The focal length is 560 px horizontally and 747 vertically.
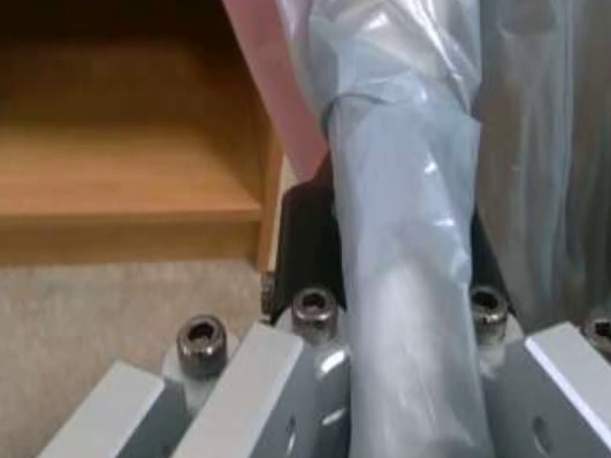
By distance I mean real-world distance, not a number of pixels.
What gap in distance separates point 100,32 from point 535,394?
61.8 centimetres

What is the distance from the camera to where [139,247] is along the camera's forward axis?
1.773 feet

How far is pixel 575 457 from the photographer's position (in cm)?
7.8

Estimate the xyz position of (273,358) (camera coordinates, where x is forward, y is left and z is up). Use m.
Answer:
(0.088, 0.005, -0.015)

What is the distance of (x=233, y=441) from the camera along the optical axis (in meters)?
0.076

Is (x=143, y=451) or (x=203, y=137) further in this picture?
(x=203, y=137)

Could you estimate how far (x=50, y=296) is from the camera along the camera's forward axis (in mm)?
517

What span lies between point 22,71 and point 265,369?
56.8cm

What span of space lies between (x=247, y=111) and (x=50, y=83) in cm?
20.0

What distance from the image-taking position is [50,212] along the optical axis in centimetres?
48.3

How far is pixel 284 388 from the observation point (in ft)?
0.278

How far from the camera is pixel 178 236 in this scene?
1.782ft

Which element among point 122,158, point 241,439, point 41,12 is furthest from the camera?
point 41,12

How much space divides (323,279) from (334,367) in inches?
0.76

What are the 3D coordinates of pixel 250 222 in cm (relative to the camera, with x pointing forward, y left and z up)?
(54.6, 5.3, 0.5)

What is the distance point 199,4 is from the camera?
678 mm

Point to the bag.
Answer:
[406,207]

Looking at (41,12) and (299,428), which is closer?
(299,428)
